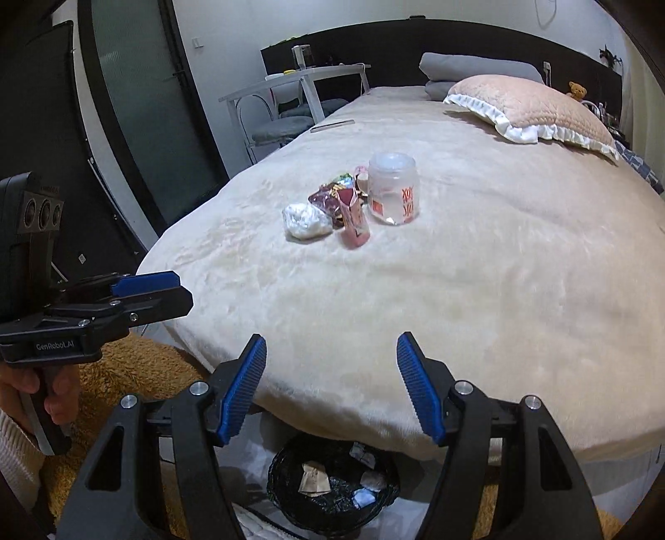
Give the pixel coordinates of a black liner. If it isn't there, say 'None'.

<332, 489>

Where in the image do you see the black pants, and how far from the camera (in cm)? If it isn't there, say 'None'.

None

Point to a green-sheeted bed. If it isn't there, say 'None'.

None

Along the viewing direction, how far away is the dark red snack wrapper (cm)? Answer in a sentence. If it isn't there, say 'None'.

The z-distance from the camera to the dark red snack wrapper is 33.2 centimetres.

